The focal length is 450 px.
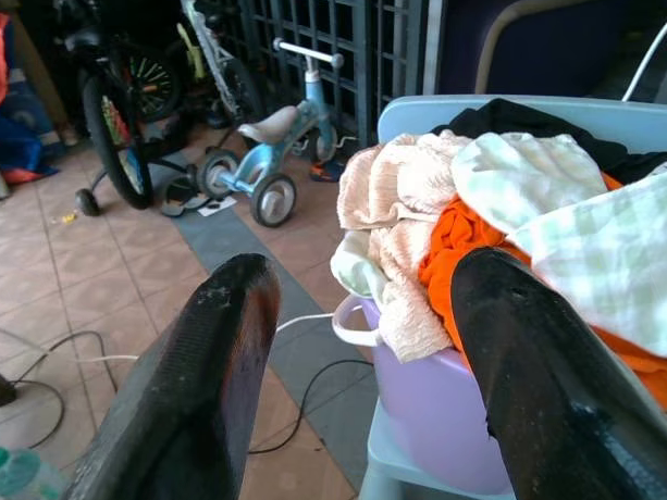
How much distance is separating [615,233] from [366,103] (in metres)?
1.26

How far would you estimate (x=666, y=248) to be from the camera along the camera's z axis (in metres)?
0.26

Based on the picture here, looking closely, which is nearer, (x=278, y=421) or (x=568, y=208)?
(x=568, y=208)

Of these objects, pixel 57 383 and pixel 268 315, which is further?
pixel 57 383

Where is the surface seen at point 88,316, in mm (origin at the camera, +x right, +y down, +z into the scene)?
(-646, 176, 1168)

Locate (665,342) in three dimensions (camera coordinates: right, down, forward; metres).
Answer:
(0.194, 0.054, 0.253)

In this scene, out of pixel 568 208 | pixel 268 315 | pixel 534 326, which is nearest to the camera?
pixel 534 326

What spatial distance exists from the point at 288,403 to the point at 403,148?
2.298 ft

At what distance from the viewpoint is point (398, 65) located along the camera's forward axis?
1303 millimetres

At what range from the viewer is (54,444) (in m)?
0.93

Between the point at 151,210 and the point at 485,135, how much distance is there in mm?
1343

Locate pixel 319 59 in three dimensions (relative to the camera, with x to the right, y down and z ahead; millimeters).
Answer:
(-45, -606, 1399)

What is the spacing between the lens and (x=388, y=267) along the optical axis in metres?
0.37

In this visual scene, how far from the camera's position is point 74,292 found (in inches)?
48.71

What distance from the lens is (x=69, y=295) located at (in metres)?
1.23

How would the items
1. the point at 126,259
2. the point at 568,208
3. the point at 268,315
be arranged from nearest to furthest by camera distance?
the point at 268,315 < the point at 568,208 < the point at 126,259

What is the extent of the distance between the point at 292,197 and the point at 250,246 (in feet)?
0.68

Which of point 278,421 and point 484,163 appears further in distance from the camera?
point 278,421

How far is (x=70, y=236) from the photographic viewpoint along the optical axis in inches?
56.18

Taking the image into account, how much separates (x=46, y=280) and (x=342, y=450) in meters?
0.99

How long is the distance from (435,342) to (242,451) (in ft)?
0.87

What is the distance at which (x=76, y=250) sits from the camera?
1.37m

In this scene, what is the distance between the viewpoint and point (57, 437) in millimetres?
936
